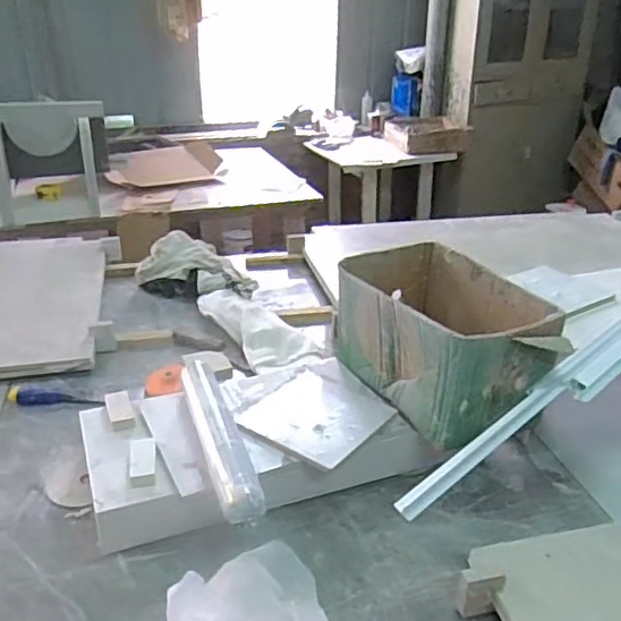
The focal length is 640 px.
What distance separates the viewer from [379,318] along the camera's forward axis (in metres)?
0.83

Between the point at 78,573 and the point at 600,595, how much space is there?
1.763 feet

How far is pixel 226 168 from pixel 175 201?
34.9cm

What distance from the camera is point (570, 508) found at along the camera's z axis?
78.2 centimetres

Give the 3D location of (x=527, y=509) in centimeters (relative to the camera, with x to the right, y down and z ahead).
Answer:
(26.3, 24.1, 77.7)

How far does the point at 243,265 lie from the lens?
4.673 ft

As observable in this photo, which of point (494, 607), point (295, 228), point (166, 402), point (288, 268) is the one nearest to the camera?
point (494, 607)

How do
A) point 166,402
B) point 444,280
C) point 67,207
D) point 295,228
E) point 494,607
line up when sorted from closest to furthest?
point 494,607
point 166,402
point 444,280
point 67,207
point 295,228

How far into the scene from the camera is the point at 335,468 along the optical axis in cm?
73.7

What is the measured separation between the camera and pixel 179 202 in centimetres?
215.2

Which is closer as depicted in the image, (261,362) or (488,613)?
(488,613)

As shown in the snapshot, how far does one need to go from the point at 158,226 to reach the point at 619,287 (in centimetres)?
135.8

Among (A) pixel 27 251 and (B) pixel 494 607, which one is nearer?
(B) pixel 494 607

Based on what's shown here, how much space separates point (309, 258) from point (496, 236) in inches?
18.24

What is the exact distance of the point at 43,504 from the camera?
0.77m

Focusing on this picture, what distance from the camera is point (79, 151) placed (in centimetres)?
202.5

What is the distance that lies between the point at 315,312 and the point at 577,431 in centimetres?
54.2

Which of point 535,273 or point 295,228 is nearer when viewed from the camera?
point 535,273

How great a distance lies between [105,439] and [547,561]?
0.52 metres

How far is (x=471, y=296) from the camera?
88.5cm

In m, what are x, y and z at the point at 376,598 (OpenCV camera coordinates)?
(0.068, 0.298, 0.662)

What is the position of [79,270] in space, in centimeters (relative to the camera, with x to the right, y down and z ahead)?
(-45.1, -7.9, 125.3)

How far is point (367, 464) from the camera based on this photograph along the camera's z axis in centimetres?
77.4
